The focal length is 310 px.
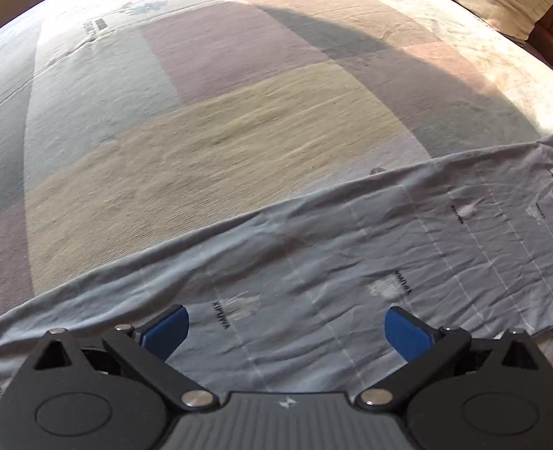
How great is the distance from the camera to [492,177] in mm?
241

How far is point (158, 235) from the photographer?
0.651ft

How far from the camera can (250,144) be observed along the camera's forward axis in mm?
241

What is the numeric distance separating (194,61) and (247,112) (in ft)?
0.359

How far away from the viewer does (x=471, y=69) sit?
0.340 m

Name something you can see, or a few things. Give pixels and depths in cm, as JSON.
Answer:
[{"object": "grey garment", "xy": [331, 255], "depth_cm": 20.1}, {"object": "bed", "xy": [249, 96], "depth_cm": 26.7}]

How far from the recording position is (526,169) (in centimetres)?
25.3

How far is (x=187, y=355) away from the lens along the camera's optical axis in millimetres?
163

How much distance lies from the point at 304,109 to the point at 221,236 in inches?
5.58

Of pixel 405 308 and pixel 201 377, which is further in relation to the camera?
pixel 405 308

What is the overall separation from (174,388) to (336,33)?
414 millimetres

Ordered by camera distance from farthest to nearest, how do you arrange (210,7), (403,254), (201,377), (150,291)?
(210,7) → (403,254) → (150,291) → (201,377)

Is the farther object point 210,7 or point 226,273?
point 210,7

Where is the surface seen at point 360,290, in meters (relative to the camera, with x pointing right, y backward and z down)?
(0.055, -0.191, 0.042)

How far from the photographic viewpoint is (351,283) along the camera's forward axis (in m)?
0.192

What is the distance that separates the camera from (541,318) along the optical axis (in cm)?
17.6

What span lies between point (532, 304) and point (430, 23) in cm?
49.0

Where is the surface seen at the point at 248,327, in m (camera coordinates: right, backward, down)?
(-0.017, -0.175, 0.061)
